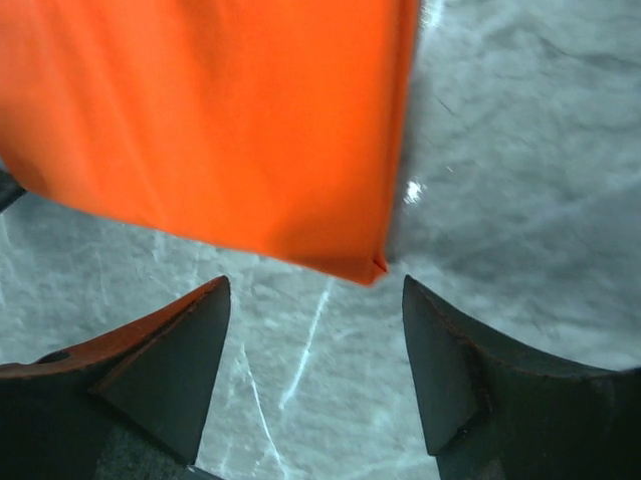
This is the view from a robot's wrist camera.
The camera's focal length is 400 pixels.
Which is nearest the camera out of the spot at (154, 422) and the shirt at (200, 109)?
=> spot at (154, 422)
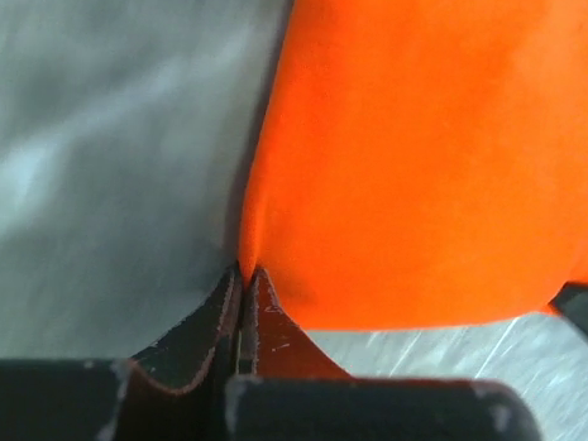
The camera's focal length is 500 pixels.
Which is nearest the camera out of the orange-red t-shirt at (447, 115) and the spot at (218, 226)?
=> spot at (218, 226)
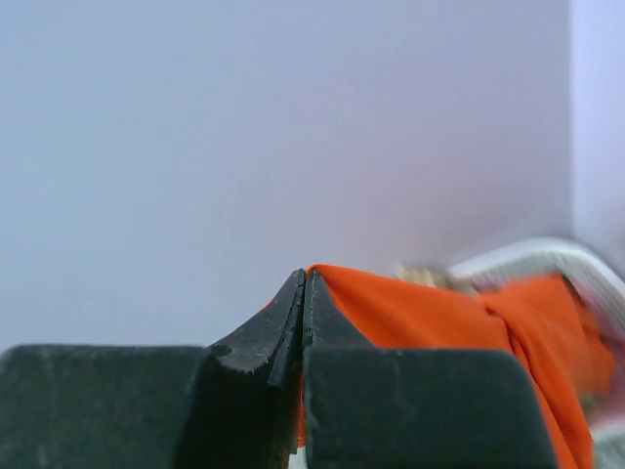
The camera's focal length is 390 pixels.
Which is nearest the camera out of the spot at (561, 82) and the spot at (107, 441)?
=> spot at (107, 441)
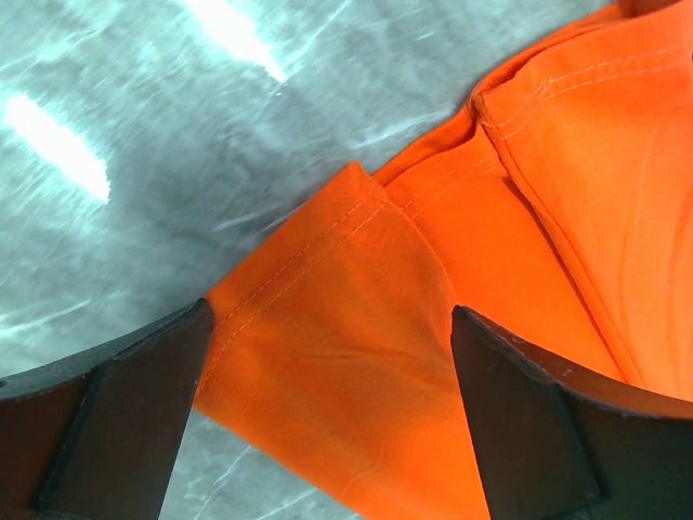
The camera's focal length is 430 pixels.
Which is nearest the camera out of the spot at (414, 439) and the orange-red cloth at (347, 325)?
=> orange-red cloth at (347, 325)
